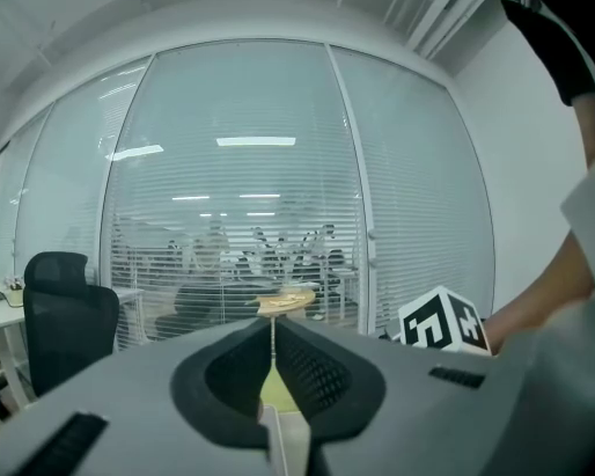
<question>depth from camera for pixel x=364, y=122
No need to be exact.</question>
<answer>71 centimetres.</answer>
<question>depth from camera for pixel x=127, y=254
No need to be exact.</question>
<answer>48 centimetres.</answer>
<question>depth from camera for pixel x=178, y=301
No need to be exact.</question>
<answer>52 centimetres.</answer>
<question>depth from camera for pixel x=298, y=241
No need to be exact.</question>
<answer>61 centimetres.</answer>
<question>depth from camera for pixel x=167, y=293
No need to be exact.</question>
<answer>51 centimetres.</answer>
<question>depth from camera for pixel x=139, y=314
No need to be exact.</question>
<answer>48 centimetres.</answer>
